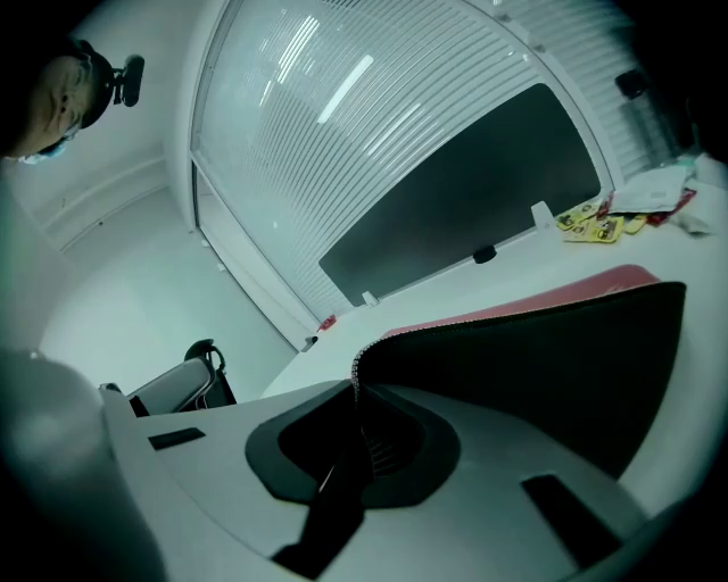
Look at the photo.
(1) Which is closer to where the photo was taken from, the point at (x=404, y=207) or the point at (x=238, y=337)?
Solution: The point at (x=404, y=207).
(2) Which is closer to where the photo was taken from, the point at (x=221, y=300) or the point at (x=350, y=180)?
Solution: The point at (x=350, y=180).
(3) Which is closer to where the photo was taken from, the point at (x=249, y=288) or the point at (x=289, y=202)?
Solution: The point at (x=289, y=202).
(4) Can you tell how far the point at (x=247, y=324) is from the camera? I need it in feet.
Solution: 5 feet.
